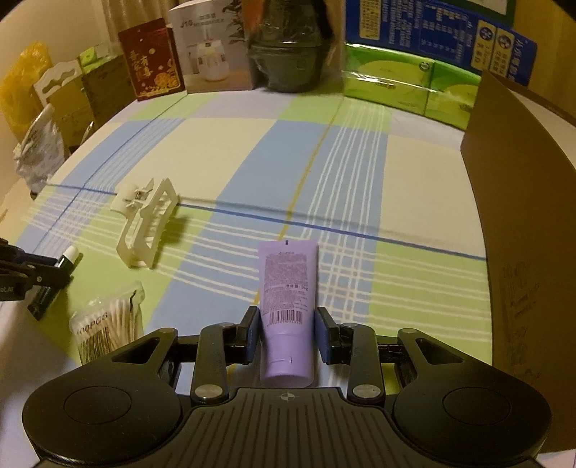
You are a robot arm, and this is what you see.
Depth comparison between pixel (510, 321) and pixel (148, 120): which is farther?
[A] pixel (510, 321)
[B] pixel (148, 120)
B
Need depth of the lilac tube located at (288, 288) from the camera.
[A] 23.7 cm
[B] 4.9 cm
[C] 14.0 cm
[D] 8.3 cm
C
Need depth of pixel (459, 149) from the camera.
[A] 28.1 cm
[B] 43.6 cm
A
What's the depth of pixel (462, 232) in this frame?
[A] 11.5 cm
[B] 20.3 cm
B
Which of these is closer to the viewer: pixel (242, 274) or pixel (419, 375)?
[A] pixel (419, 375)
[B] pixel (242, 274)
A
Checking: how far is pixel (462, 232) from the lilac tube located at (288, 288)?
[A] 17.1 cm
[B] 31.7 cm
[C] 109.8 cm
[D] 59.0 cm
A
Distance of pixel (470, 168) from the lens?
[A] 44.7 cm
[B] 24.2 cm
B
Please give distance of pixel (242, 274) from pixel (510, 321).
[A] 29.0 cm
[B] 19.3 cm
B
